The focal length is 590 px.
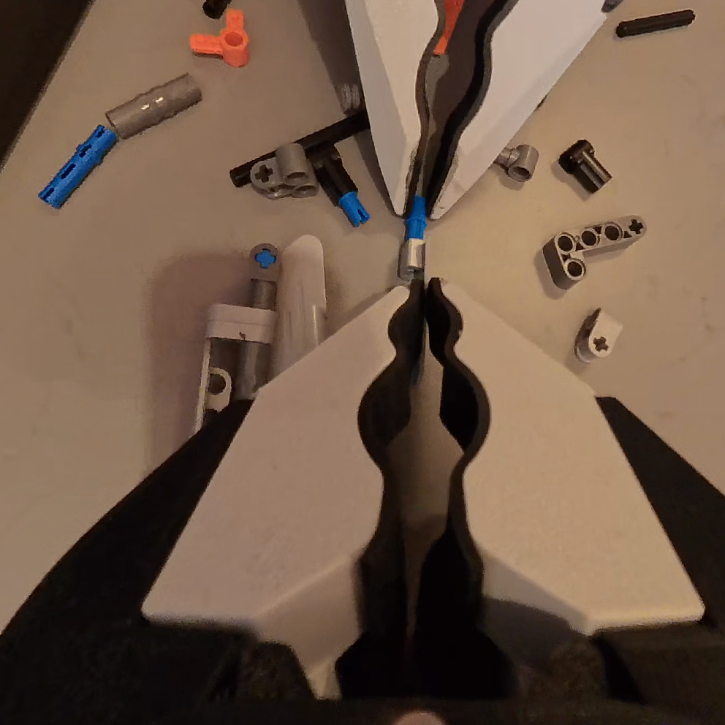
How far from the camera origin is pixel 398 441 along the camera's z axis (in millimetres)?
154

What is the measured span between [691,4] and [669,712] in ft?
0.769

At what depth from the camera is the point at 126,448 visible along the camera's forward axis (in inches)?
5.76

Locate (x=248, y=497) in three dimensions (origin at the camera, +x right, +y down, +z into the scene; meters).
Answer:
(-0.014, 0.018, 0.080)

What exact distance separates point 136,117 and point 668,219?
6.21 inches

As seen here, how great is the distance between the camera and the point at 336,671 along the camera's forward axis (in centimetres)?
14.1

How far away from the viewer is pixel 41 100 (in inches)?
6.33

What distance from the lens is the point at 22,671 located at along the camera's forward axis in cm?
6.4

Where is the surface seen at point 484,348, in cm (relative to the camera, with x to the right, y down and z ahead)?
(2.3, -0.2, 10.4)

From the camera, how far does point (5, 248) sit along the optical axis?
0.152 m

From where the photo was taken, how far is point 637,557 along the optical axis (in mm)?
68

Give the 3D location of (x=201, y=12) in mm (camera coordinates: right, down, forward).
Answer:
(-44, -100, 171)

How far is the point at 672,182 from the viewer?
7.09 inches

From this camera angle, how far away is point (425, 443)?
15.4 centimetres
